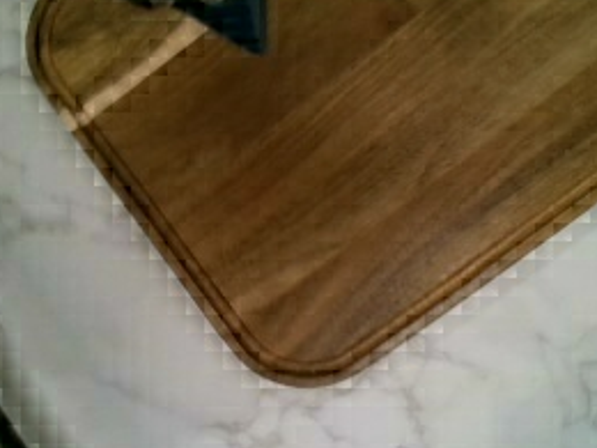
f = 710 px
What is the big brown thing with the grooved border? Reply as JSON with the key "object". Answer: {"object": "wooden cutting board"}
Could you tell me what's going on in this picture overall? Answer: A wooden cutting board with a groove along its edge lies at an angle on a pale, marble-patterned surface. Part of a dark, pointed object pokes into view at the top, over the board. The image is somewhat blurry, and nothing else can be clearly made out on the board.
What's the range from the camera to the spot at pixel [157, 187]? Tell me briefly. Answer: Approximately 432 mm.
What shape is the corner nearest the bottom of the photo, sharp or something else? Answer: It is a smoothly rounded corner.
